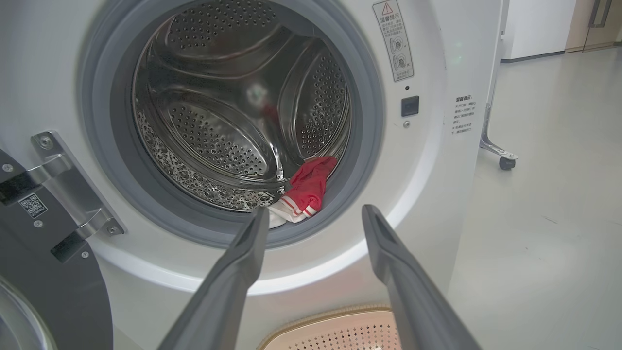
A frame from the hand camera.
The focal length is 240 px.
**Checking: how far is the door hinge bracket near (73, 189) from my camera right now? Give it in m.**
0.265

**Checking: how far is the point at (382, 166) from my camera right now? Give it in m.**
0.327

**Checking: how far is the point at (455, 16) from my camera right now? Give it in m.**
0.230

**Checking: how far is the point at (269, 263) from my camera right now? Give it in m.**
0.376

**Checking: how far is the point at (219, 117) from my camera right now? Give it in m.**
0.575

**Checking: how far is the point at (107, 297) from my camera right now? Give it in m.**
0.267

